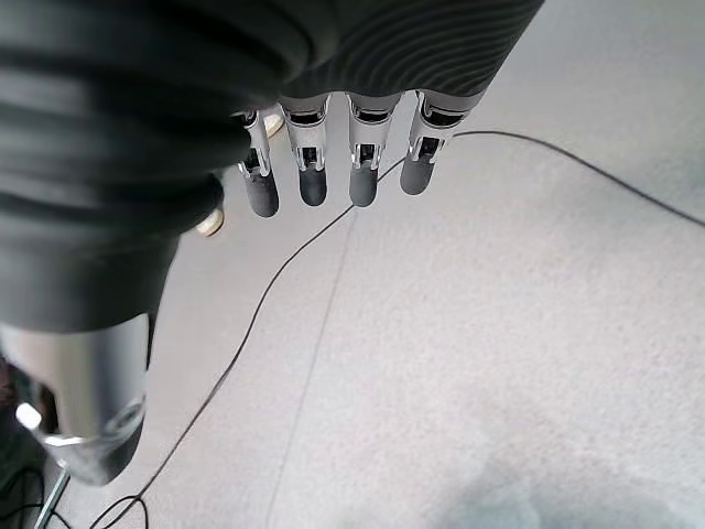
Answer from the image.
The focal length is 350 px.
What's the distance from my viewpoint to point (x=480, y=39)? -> 7.3 centimeters.
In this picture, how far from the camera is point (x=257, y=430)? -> 61.9 centimeters.
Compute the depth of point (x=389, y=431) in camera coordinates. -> 50.7 centimeters.
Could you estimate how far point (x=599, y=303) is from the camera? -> 45.2 centimeters.
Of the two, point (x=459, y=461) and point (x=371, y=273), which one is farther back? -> Point (x=371, y=273).
